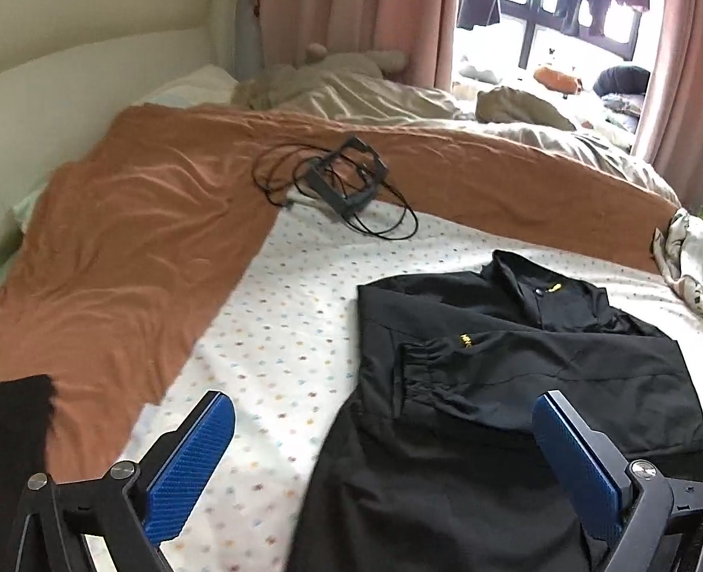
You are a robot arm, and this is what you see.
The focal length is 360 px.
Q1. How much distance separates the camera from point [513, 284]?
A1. 49.1 centimeters

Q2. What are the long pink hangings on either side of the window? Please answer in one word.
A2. Curtains

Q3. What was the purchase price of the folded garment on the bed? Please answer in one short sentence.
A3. The price of the garment cannot be determined from the photo.

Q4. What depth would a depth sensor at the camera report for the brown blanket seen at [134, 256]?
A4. 50.0 centimeters

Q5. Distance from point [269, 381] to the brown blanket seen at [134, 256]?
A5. 32.7 centimeters

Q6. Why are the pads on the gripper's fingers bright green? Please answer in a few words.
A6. The pads are blue, not green.

